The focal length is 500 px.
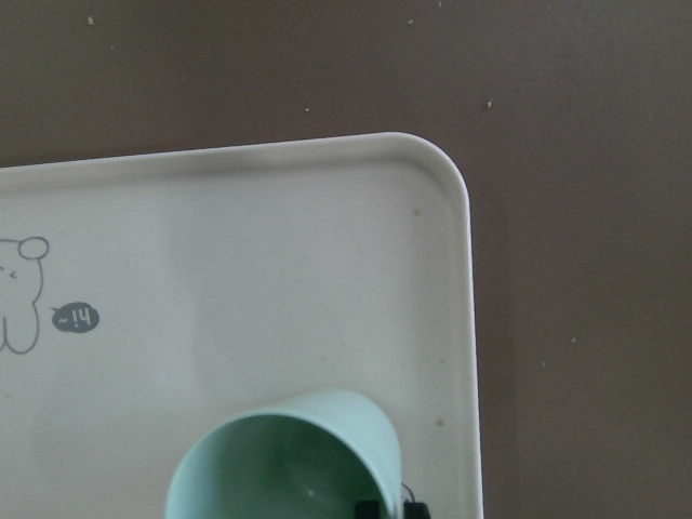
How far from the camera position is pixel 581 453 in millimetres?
218

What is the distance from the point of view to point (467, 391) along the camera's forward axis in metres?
0.225

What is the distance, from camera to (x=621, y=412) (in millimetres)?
215

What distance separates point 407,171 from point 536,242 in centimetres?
6.6

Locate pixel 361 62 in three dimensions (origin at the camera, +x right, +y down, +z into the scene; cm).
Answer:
(0.7, -9.2, 23.5)

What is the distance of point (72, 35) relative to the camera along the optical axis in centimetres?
26.4

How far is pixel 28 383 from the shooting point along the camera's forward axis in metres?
0.270

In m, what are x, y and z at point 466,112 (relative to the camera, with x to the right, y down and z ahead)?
(0.054, -0.066, 0.227)

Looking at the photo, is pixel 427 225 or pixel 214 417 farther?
pixel 214 417

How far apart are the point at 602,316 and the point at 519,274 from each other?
0.039 metres

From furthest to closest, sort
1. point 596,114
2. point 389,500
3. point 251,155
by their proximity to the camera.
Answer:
point 251,155
point 596,114
point 389,500

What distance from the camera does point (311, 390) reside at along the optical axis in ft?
0.786

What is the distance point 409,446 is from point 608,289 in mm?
113

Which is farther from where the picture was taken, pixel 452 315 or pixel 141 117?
pixel 141 117

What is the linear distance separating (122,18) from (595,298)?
0.881 feet

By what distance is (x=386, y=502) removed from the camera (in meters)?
0.161

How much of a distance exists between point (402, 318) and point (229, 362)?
8.9 centimetres

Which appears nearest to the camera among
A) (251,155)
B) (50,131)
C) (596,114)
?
(596,114)

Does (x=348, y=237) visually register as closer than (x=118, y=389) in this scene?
Yes

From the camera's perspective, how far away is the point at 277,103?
243 mm

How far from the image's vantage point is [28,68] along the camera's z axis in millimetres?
270

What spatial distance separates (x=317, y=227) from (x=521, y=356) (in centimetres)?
11.0

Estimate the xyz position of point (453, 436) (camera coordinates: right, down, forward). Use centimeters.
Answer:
(4.8, 8.1, 22.7)
